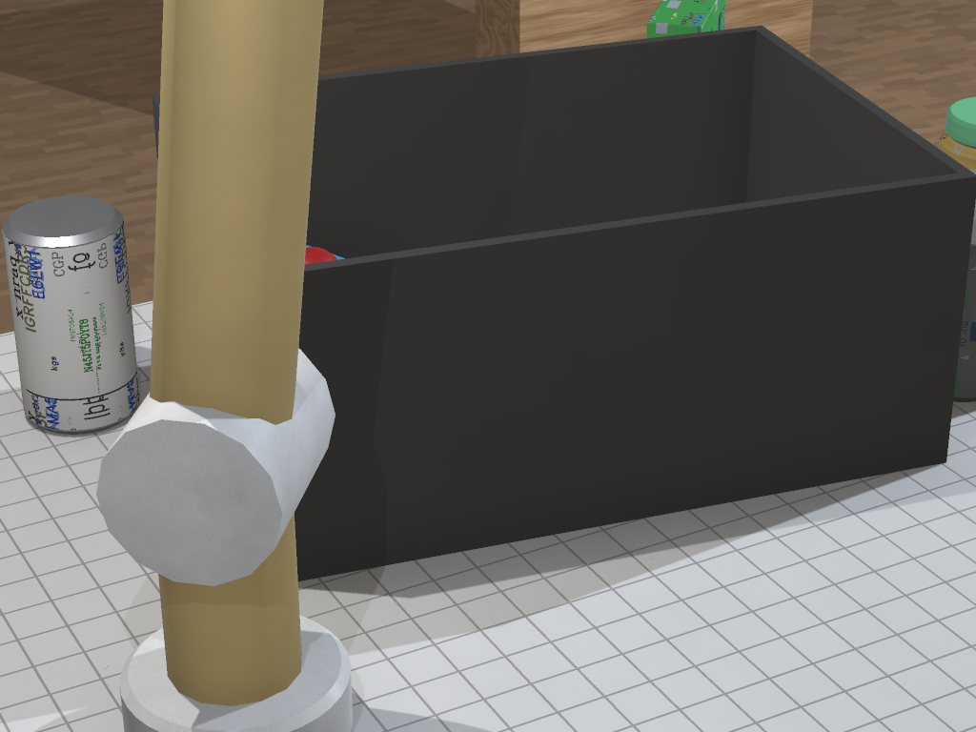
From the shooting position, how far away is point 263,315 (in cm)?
82.4

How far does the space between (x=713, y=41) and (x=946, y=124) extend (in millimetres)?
150

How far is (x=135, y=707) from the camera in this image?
0.909m

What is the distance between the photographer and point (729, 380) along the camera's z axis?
3.566 ft

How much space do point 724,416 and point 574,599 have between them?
133mm

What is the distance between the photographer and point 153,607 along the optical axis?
3.398 feet

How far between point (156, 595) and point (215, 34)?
0.372 metres

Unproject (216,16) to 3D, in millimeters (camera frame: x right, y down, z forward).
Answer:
(-98, -127, 761)

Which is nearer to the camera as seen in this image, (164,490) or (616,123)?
(164,490)

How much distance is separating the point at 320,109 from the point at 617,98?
18.6 centimetres

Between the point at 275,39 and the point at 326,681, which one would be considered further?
the point at 326,681

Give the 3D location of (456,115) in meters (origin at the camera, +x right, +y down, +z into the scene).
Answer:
(-0.019, -0.149, 1.252)

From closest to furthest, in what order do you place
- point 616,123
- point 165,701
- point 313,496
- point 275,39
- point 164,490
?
1. point 275,39
2. point 164,490
3. point 165,701
4. point 313,496
5. point 616,123

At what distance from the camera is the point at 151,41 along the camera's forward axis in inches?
145.37

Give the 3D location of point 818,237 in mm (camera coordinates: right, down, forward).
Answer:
(167, -65, 1066)

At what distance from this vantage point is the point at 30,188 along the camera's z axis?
3.098 metres

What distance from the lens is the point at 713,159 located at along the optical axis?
1.322 meters

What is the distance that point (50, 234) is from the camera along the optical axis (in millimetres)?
1138

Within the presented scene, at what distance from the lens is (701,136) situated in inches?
51.67

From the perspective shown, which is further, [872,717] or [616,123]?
[616,123]

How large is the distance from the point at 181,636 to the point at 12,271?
332 mm

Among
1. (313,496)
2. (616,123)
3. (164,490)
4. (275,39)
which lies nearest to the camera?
(275,39)

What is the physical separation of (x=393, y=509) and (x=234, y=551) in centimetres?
21.0
